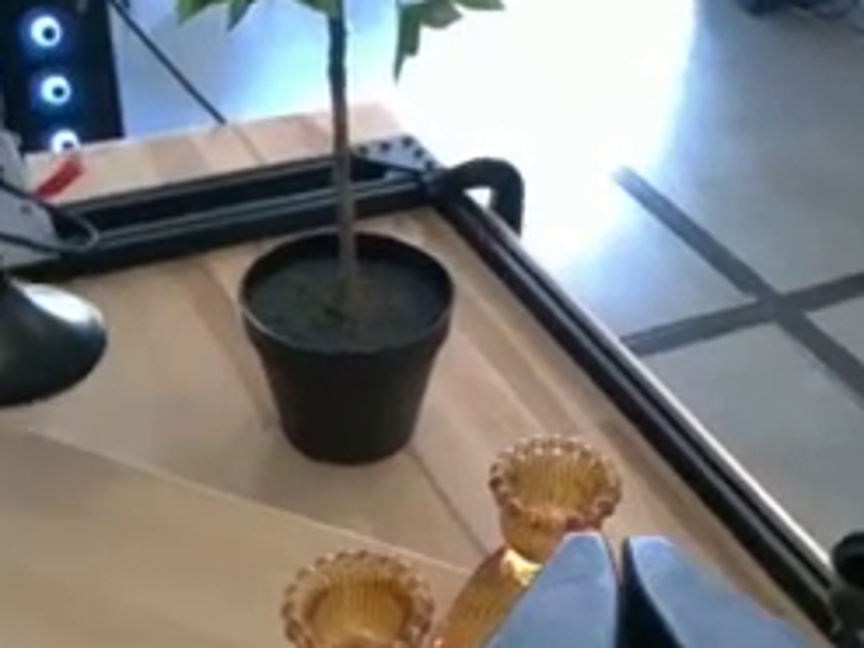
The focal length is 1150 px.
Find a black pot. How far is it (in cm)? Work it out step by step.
Position in the image: (344, 369)
Edge pixels: (254, 343), (435, 354)
Size in pixels = √((435 - 254)² + (354 - 343)²) = 181 px
Physical size ≈ 9.8 cm
Distance = focal length · physical size / size in pixels = 1150 · 9.8 / 181 = 62.3 cm
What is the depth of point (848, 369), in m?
2.245
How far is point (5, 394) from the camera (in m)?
0.431
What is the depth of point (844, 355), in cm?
227.5
